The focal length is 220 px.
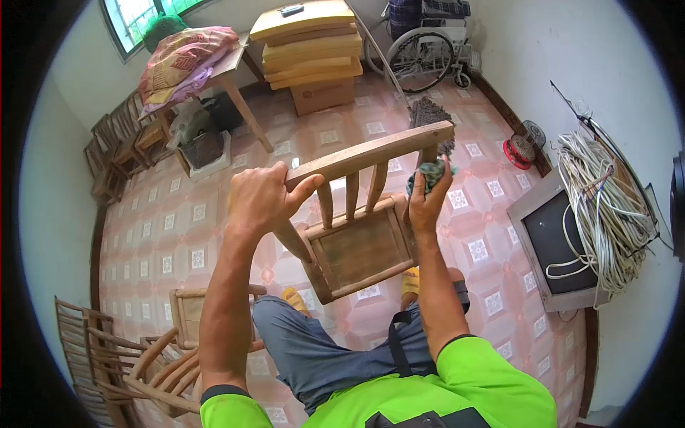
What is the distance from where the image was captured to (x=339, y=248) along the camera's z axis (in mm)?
694

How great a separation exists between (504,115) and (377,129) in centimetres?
122.1

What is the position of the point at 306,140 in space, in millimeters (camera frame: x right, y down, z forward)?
(-297, -416, 1298)

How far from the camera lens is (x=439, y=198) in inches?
16.55

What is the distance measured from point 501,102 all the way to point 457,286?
188.0 cm

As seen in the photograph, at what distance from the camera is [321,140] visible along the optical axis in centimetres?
129.6

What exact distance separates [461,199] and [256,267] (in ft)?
3.76

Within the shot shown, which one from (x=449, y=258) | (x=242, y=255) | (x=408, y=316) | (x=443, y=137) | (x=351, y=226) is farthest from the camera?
(x=449, y=258)

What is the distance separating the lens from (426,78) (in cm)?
162.8

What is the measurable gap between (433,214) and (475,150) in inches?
46.43

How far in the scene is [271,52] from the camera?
2.701ft

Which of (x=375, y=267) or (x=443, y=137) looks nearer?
(x=443, y=137)

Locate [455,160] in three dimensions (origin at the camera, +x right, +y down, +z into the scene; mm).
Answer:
(632, -300, 1253)

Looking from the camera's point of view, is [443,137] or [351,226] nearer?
[443,137]

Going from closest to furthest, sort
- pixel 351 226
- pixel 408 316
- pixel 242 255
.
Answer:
pixel 242 255
pixel 408 316
pixel 351 226

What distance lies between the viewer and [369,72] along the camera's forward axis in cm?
151.6

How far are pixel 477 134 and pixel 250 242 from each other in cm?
163.9

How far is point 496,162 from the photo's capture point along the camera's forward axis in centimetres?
128.7

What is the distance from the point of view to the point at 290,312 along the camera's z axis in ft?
1.62

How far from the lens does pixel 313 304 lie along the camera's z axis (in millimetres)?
952

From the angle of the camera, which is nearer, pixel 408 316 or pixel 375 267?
pixel 408 316

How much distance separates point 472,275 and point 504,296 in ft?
0.85

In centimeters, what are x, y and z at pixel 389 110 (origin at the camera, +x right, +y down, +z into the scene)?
(25.3, -70.3, 146.4)
